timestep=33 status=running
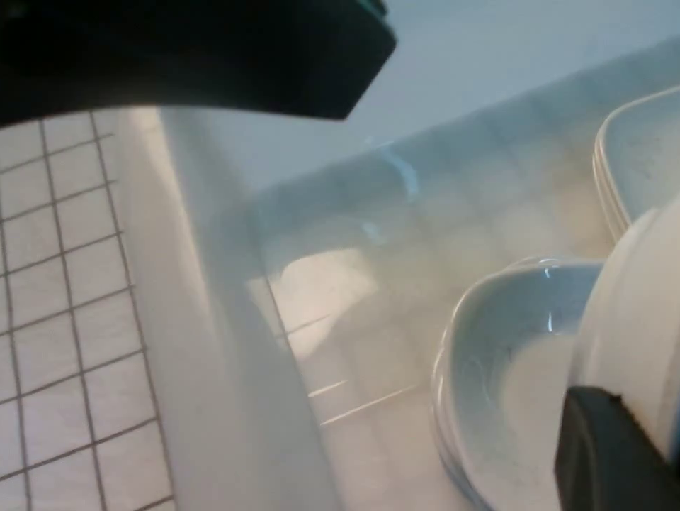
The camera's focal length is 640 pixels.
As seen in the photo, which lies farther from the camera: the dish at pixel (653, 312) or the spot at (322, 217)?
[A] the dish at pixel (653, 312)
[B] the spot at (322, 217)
[B]
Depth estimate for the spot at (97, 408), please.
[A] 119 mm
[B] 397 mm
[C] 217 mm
[B]
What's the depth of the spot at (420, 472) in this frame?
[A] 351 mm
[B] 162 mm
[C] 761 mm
[A]
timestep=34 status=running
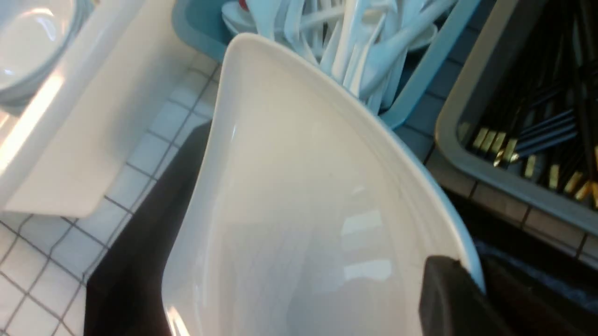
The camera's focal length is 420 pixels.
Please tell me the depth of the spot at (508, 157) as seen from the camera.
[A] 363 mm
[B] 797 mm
[A]
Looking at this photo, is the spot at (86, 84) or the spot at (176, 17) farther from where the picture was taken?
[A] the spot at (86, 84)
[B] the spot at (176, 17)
[B]
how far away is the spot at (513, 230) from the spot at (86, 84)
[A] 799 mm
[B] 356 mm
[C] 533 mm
[B]
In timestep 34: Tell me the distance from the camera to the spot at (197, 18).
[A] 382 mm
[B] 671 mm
[A]
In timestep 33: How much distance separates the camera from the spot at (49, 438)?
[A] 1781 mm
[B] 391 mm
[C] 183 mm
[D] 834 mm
[B]
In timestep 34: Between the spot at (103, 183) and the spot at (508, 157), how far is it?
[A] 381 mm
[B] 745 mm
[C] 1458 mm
[A]
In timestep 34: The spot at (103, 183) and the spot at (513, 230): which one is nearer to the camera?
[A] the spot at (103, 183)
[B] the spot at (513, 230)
[B]
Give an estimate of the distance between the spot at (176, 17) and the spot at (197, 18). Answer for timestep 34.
19 mm.
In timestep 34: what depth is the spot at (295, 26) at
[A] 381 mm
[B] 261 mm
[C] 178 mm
[A]
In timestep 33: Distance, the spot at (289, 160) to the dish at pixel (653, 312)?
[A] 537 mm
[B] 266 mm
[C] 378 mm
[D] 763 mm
[C]
